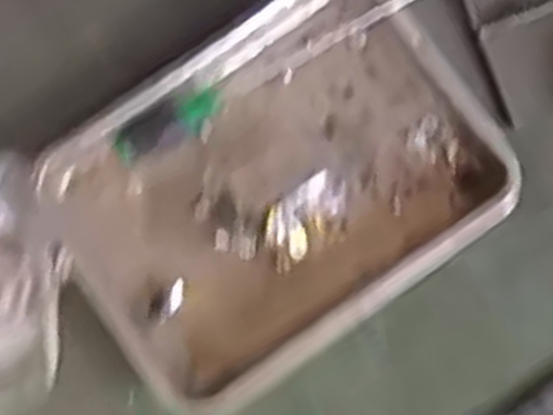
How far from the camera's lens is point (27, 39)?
1018 mm

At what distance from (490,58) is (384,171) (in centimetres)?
14.7

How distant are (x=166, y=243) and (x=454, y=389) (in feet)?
0.98

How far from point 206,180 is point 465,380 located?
1.001 ft

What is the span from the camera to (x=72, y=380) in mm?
987

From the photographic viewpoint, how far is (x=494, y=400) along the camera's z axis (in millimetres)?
987

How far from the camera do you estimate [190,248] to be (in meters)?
1.01

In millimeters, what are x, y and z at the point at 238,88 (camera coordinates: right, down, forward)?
(-36, -112, 997)

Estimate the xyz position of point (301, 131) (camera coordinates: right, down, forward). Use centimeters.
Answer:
(2.4, -7.2, 100.6)

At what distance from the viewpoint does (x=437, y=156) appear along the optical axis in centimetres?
99.2

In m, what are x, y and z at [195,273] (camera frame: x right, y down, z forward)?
(-0.076, 0.061, 1.004)

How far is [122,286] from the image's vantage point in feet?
3.25

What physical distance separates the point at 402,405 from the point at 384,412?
18mm

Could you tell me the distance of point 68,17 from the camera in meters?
1.03

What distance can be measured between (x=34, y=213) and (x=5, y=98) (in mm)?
122

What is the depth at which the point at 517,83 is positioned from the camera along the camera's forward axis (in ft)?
3.28

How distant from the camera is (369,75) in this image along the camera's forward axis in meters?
1.01

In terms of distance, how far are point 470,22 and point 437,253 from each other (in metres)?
0.23
